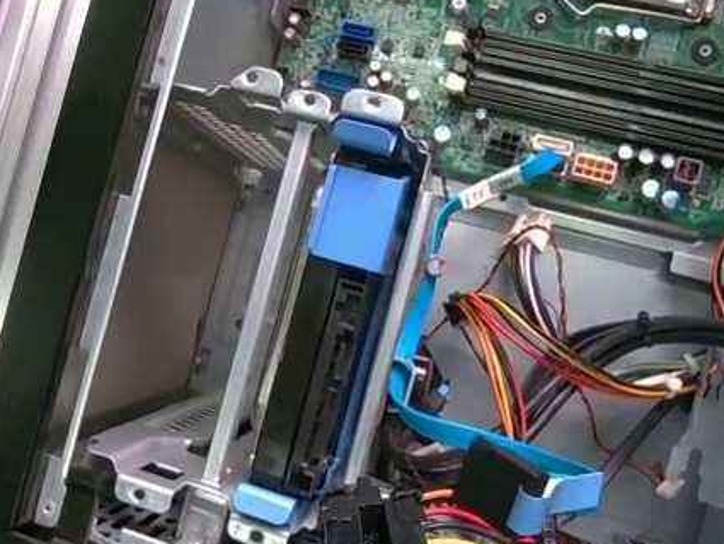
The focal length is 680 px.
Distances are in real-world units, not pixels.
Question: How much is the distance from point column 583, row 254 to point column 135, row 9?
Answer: around 23.4 cm

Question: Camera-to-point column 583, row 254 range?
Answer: around 33.0 cm

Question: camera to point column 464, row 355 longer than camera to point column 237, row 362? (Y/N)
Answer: Y

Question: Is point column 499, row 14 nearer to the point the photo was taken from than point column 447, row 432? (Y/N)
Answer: N

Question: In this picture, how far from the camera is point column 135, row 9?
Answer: around 18.2 cm

